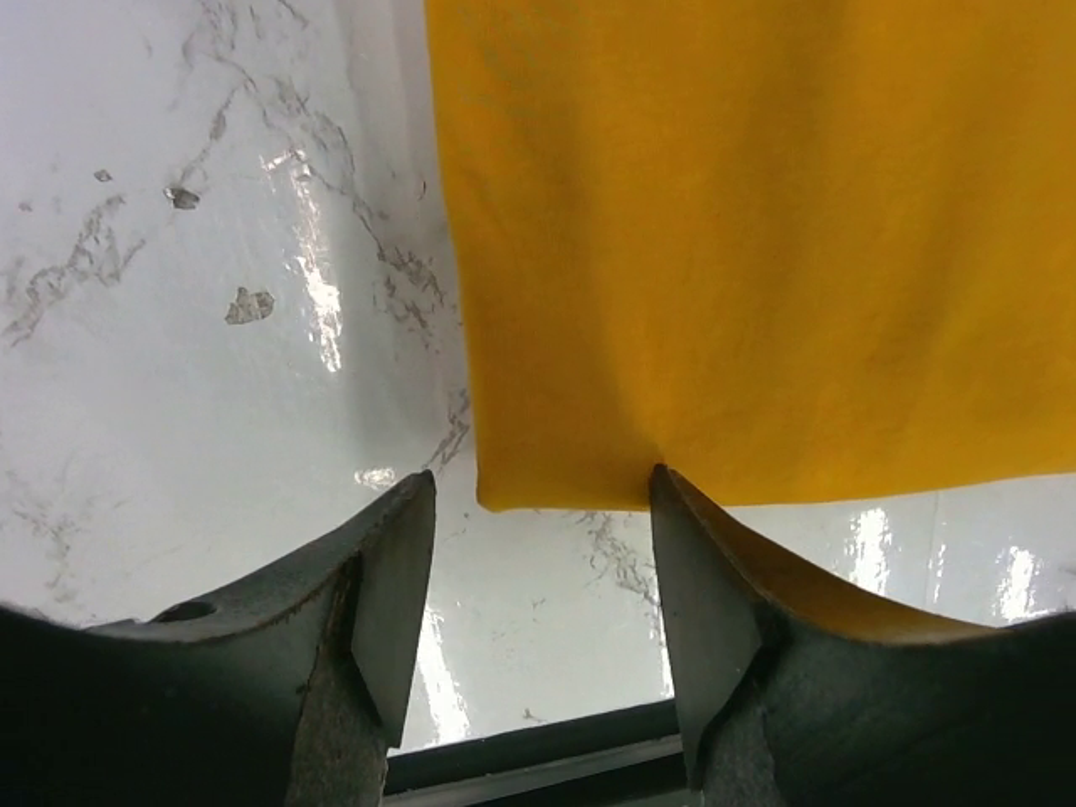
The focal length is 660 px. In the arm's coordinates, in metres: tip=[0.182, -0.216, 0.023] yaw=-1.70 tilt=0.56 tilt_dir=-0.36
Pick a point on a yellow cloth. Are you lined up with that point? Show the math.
Yellow cloth: pixel (764, 234)
Going straight down, the gripper lands at: (534, 470)
Error right in the image: about 0.049 m
Error up in the image: about 0.055 m
Image right, in the arm's axes = (cos(yaw), sin(yaw)) = (cos(-1.70), sin(-1.70)) = (-0.129, -0.992)
Image up, in the arm's axes = (-sin(yaw), cos(yaw)) = (0.992, -0.129)
Move = error right * image right + error up * image up = 0.049 * (-0.129, -0.992) + 0.055 * (0.992, -0.129) = (0.048, -0.056) m
Target = tip + move = (0.182, -0.216) + (0.048, -0.056) = (0.230, -0.272) m
Distance to move = sqrt(0.048^2 + (-0.056)^2) = 0.074 m
Lined up (within 0.02 m)? 0.074 >= 0.02, so no
